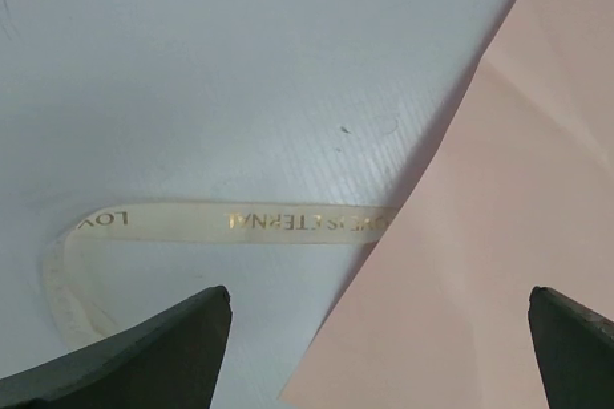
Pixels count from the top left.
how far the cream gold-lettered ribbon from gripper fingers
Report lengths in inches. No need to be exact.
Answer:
8
